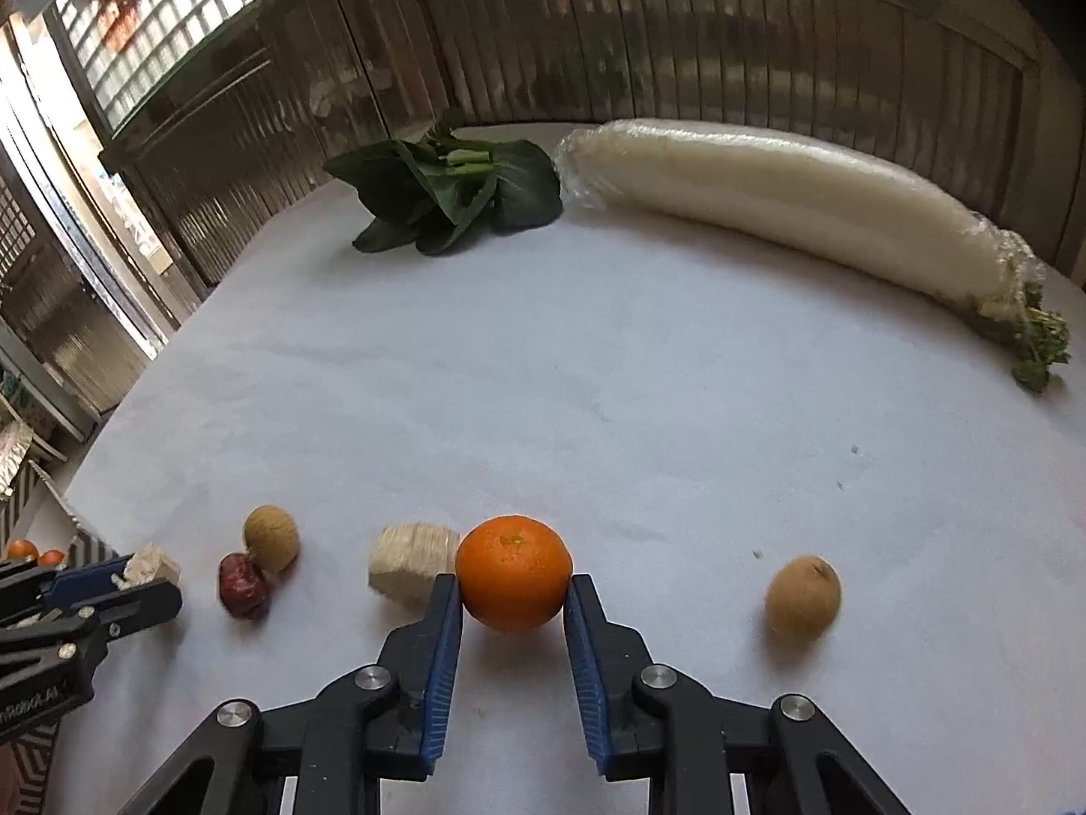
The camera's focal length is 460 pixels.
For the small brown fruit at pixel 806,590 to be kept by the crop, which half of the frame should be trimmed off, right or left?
left
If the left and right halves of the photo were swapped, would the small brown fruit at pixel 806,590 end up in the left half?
yes
